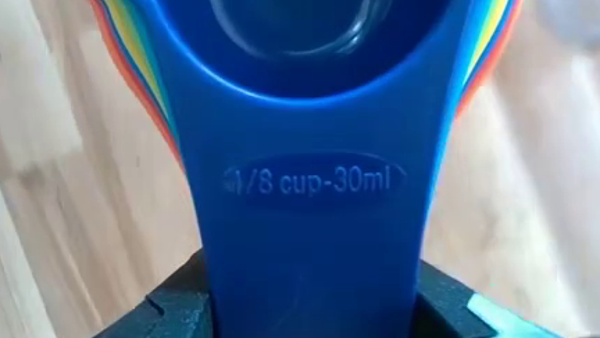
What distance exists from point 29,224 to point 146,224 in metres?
0.05

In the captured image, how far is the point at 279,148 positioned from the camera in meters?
0.07

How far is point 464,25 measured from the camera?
0.07 metres

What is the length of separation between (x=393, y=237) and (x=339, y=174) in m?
0.01

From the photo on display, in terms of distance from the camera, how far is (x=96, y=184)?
0.643 feet

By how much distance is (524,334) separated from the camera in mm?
66

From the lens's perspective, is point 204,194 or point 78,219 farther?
point 78,219

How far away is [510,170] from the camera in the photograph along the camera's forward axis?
209 mm

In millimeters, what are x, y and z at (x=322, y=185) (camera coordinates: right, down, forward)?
(3, 3, 69)

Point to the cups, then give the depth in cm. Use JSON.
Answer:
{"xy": [297, 14], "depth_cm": 7.8}

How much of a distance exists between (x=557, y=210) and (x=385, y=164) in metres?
0.17

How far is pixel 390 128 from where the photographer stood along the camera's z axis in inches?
2.67

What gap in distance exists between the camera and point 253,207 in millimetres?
70

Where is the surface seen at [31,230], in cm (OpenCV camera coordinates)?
(-12.3, 2.8, 19.3)

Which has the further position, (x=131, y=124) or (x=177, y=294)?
(x=131, y=124)

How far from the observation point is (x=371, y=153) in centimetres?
6.8

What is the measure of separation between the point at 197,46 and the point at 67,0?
0.553ft
